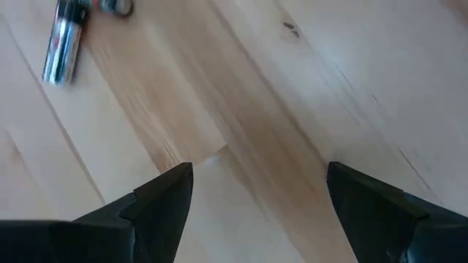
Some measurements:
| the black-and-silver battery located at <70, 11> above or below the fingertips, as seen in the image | above |
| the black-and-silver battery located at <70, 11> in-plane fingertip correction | 10.7 centimeters to the left, 7.5 centimeters up |
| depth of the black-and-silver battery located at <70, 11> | 13.5 centimeters |
